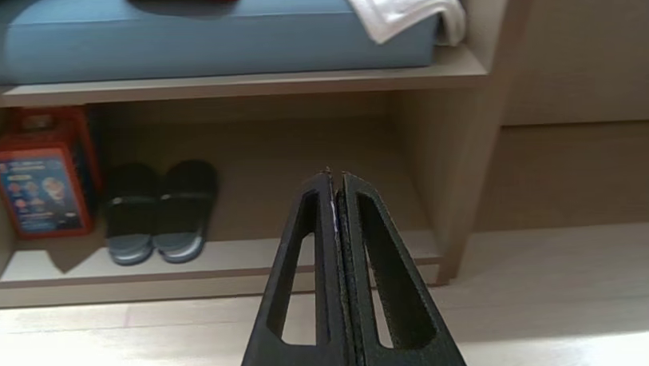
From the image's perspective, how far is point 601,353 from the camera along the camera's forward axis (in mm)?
882

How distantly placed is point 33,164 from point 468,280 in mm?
809

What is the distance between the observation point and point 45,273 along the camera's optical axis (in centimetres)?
87.3

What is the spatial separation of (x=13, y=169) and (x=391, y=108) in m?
0.804

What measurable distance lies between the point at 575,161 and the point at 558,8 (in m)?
0.356

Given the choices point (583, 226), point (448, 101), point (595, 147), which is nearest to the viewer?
point (448, 101)

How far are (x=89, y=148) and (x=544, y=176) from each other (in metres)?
0.995

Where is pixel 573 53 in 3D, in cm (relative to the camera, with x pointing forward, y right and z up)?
(131.6, 59.9, 31.0)

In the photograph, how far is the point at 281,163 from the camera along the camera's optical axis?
3.749 feet

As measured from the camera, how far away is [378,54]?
712 mm

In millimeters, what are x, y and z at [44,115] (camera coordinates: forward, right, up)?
(907, -504, 122)

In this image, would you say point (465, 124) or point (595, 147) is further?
point (595, 147)

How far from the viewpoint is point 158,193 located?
1.004m

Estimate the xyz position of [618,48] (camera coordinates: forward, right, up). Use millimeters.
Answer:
(1320, 706, 323)

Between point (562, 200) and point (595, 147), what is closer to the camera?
point (562, 200)

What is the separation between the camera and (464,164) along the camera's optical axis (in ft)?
2.707

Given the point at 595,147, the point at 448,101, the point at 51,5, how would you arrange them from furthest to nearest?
the point at 595,147, the point at 448,101, the point at 51,5

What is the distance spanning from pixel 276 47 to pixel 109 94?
0.749 feet

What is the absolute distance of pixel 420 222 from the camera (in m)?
1.008

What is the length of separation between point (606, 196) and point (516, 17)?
68.1 cm

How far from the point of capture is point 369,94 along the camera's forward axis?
49.07 inches

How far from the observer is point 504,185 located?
1.213m
